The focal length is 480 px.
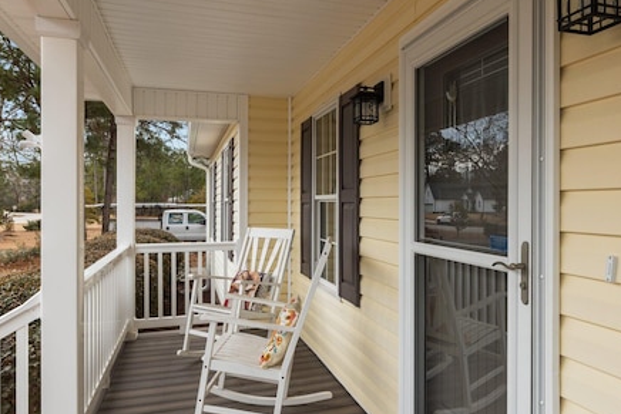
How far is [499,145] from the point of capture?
5.76 feet

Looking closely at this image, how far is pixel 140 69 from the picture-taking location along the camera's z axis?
4.32 meters

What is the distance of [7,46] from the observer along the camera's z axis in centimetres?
740

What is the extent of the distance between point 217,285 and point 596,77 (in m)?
6.42

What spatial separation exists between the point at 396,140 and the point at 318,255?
1831 millimetres

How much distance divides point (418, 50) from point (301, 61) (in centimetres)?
177

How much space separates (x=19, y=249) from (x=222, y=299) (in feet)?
10.0

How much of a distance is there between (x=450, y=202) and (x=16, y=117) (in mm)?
7358

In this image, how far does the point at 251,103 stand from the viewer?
5.17 m

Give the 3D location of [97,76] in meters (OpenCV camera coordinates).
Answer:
(-1.49, -0.92, 3.45)

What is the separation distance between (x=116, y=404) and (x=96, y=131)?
877cm

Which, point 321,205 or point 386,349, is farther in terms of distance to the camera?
point 321,205

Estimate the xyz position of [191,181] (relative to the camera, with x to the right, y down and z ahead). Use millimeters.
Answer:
(-4770, -1047, 19668)

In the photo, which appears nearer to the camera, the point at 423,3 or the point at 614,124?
the point at 614,124

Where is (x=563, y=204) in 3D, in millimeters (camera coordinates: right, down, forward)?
(788, -9, 1438)

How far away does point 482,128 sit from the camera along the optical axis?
187 centimetres

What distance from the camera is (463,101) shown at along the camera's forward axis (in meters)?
2.02

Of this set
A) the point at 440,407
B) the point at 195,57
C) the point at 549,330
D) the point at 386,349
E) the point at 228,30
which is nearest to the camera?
the point at 549,330

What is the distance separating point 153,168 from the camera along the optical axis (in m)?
15.8

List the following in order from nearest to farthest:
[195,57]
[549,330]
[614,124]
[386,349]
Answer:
1. [614,124]
2. [549,330]
3. [386,349]
4. [195,57]

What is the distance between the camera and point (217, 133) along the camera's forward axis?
7.80 metres

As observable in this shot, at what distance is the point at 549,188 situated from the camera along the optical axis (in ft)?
4.82
